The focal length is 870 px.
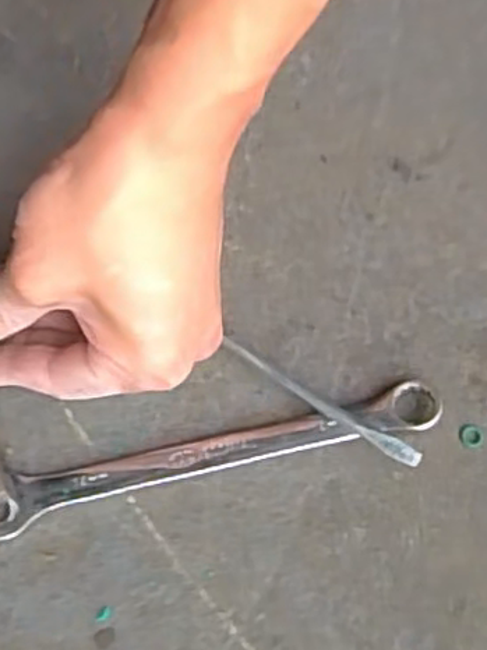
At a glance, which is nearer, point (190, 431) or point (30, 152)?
point (190, 431)

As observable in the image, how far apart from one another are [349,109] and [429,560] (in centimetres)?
21.4

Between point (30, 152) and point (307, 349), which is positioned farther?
point (30, 152)

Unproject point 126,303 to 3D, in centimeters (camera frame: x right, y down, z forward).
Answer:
(-3.8, -0.6, 28.1)

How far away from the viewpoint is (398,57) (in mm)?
436

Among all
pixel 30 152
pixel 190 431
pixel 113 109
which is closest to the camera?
pixel 113 109

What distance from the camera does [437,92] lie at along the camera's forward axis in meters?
0.428

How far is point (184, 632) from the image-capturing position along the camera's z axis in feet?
0.998

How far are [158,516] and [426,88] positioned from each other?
0.240m

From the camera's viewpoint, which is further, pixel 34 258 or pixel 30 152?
pixel 30 152

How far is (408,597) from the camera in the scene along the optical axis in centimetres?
30.9

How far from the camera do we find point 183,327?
293 millimetres

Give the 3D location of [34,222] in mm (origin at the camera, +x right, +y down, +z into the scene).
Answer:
(-65, -31, 277)

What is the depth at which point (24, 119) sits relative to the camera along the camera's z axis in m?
0.416

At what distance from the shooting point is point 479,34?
1.454 feet

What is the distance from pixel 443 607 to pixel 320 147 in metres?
0.211

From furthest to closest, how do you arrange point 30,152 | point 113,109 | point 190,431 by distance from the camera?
point 30,152 → point 190,431 → point 113,109

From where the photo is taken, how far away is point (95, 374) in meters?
0.300

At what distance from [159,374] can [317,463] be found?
0.078 metres

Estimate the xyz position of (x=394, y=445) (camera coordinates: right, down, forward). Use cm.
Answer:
(5.7, 4.6, 32.6)

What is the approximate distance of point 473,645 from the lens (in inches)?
11.93

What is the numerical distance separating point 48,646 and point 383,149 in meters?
0.259
